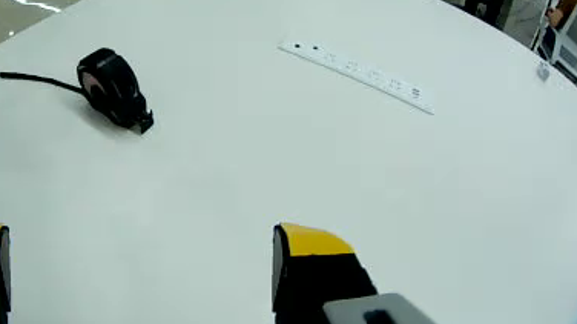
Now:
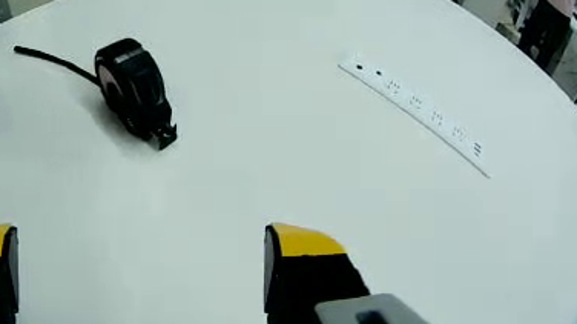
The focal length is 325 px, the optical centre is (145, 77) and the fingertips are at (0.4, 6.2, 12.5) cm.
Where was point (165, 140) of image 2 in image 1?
[145, 125]
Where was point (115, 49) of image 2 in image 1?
[95, 58]
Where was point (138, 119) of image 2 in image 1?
[121, 110]
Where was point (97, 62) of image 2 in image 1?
[80, 70]
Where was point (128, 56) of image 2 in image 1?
[105, 61]
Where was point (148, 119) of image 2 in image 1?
[129, 109]
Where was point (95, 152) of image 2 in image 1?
[85, 149]
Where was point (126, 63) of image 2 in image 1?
[105, 67]
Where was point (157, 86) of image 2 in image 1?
[132, 82]
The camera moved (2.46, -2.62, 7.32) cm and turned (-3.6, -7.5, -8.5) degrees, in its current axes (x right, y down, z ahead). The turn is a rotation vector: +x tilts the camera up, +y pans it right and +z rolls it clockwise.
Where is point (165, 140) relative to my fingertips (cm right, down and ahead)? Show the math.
Match in image 1: (145, 125)
Lens distortion: small
Corrected for the turn = (145, 125) rotated by (3.6, 7.5, 8.5) degrees = (182, 107)
Parallax in y = 107 − 140 = -33 px
Pixels from centre = 107 − 77 = 30 px
Depth = (focal length × move down − pixels from centre × move ahead) / parallax = (325 × (-2.62) − 30 × 7.32) / (-33) = (-851.5 − 219.6) / (-33) = -1071.1 / (-33) = 32.5 cm
Right of the camera = (x − centre x) × depth / focal length = (165 − 145) × 32.5 / 325 = 2.0 cm
Down from the camera = (y − centre y) × depth / focal length = (140 − 77) × 32.5 / 325 = 6.3 cm
From the fingertips = (right, down, depth) − fingertips = (2.0, 6.3, 32.5) − (0.4, 6.2, 12.5) = (1.6, 0.1, 20.0) cm
If I closed now, would that point be between the fingertips? no
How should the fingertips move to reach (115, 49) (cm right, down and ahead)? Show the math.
Match in image 1: (95, 58)
Lens distortion: too large to triangulate
Depth ≈ 31.7 cm
Right of the camera = (x − centre x) × depth / focal length = (115 − 145) × 31.7 / 325 = -2.9 cm
Down from the camera = (y − centre y) × depth / focal length = (49 − 77) × 31.7 / 325 = -2.7 cm
From the fingertips = (right, down, depth) − fingertips = (-2.9, -2.7, 31.7) − (0.4, 6.2, 12.5) = (-3.3, -8.9, 19.2) cm
If I closed now, would that point be between the fingertips? no
